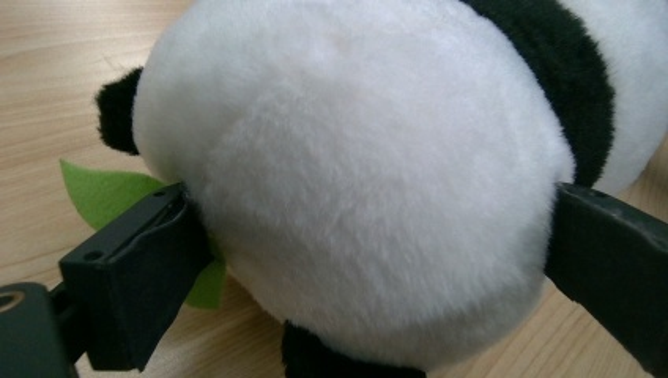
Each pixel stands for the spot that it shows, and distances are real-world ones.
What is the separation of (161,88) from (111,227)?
0.042 m

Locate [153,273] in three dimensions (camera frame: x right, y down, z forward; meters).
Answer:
(-0.037, 0.017, 0.069)

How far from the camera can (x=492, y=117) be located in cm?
8.2

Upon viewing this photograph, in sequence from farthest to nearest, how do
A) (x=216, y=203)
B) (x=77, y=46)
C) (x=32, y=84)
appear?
(x=77, y=46), (x=32, y=84), (x=216, y=203)

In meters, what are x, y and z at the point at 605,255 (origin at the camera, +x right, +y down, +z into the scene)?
(0.053, 0.013, 0.066)

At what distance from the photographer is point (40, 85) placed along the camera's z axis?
0.179 meters

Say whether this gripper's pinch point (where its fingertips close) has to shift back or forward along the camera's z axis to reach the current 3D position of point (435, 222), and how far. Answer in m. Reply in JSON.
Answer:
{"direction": "back", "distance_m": 0.036}

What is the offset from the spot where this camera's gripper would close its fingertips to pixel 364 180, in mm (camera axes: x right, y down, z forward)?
(-3, -4, -38)

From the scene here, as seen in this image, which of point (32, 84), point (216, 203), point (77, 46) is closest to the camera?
point (216, 203)

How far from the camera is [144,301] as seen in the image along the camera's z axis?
6.6 centimetres

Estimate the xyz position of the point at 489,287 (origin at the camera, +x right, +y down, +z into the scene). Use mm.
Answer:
(36, 23, 80)

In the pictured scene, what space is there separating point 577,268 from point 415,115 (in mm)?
48

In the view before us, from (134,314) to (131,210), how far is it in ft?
0.078

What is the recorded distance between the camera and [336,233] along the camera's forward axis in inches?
2.98

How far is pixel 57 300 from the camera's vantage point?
0.059m

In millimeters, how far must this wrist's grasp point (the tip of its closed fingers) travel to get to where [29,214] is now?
136

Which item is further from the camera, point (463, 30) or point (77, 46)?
point (77, 46)

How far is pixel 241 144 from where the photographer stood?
3.25 inches

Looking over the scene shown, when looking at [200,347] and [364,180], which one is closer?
[364,180]

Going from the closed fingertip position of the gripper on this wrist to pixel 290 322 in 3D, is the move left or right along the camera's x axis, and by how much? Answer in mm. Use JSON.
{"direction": "left", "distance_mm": 20}

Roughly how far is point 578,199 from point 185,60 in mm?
100

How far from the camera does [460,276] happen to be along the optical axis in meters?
0.077

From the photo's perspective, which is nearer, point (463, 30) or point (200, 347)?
point (463, 30)

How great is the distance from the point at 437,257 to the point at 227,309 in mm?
94

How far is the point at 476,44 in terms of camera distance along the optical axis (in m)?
0.088

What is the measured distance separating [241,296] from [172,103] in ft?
0.273

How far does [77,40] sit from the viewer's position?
0.208 meters
